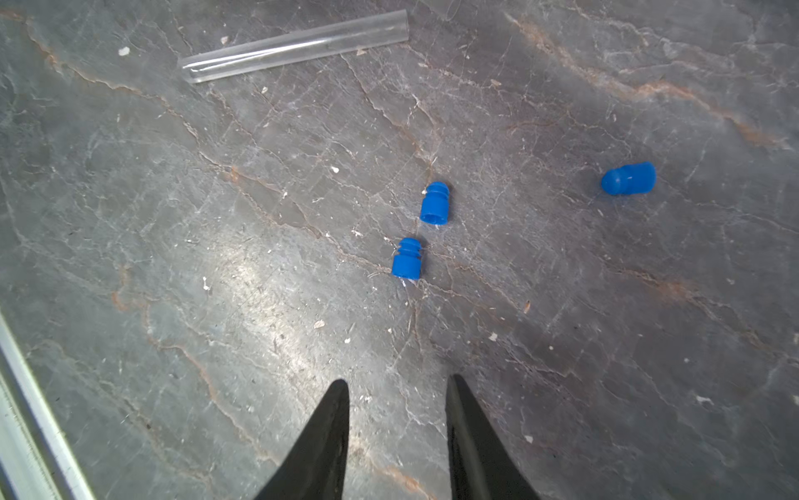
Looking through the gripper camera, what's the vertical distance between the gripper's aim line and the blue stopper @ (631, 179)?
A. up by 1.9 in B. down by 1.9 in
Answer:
A
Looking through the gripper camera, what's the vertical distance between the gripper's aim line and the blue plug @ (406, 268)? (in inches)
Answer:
up by 0.3 in
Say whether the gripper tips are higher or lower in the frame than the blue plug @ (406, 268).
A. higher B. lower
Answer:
B
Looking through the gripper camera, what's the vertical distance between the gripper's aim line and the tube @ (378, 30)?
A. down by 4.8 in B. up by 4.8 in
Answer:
B
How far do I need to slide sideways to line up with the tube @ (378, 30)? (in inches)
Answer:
left by 0.4 in
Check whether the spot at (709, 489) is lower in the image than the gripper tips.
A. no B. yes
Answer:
B
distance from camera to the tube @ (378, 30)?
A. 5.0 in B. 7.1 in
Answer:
B
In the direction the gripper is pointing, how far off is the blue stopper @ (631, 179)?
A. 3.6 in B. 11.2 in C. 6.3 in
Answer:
A
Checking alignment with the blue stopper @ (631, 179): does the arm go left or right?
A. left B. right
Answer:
B
